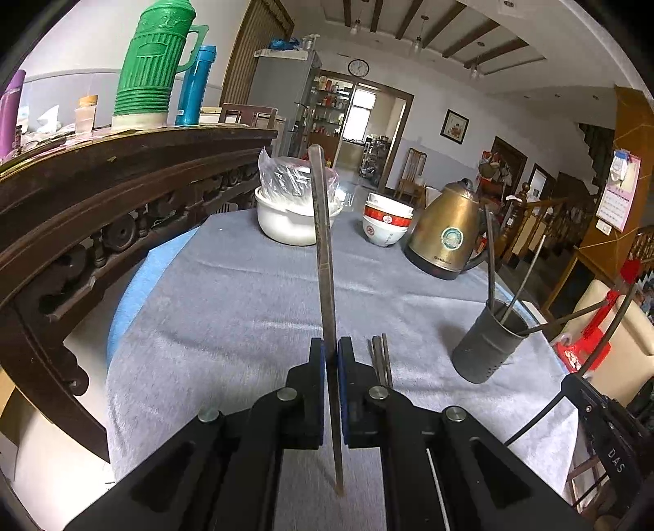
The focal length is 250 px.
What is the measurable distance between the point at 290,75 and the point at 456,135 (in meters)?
3.250

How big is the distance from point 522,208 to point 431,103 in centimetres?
255.6

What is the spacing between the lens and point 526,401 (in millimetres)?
266

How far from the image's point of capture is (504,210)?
3.756 meters

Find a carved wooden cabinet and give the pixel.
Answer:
(102, 196)

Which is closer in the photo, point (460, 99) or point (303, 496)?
point (303, 496)

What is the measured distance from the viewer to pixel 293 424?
6.9cm

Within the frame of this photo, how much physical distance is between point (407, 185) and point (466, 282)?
4104 mm

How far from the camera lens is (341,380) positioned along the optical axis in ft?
0.299

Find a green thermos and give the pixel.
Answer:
[153, 65]

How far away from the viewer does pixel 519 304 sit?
55.0cm

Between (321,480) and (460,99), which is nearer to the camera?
(321,480)

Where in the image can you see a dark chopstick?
(325, 262)

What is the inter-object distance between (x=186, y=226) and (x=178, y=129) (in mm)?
211

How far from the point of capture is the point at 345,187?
153.03 inches

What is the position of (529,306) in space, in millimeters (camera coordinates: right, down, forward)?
(1664, 218, 1554)

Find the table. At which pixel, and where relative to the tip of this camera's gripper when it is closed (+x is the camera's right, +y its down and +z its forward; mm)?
(229, 302), offset (-125, -6, 179)

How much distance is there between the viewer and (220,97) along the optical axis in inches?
67.97

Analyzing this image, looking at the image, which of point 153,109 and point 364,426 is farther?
point 153,109

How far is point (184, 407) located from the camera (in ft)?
0.594

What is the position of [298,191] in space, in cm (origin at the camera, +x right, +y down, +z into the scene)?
(-4.8, -15.4, 41.5)
